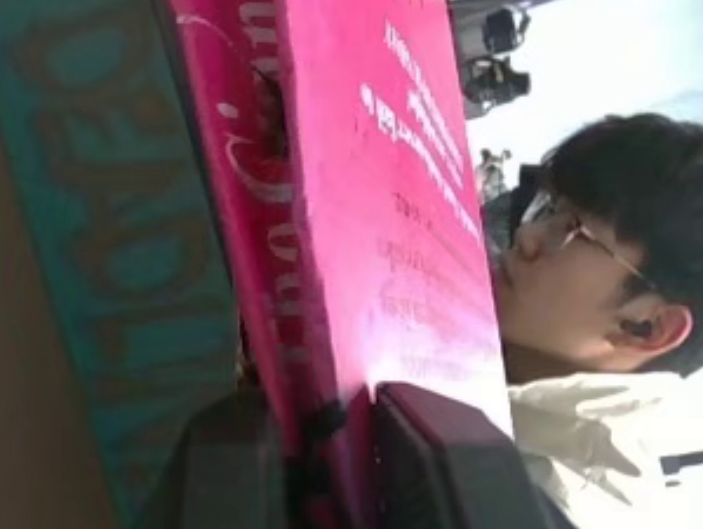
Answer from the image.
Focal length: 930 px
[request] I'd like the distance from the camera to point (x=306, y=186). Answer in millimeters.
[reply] around 84 millimeters
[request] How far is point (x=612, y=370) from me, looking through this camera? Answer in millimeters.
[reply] around 857 millimeters
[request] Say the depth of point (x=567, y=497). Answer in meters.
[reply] around 0.80 meters
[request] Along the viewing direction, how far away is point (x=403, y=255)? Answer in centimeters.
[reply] around 13 centimeters
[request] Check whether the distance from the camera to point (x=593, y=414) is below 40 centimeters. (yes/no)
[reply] no
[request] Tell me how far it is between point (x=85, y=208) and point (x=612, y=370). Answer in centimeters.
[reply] around 76 centimeters
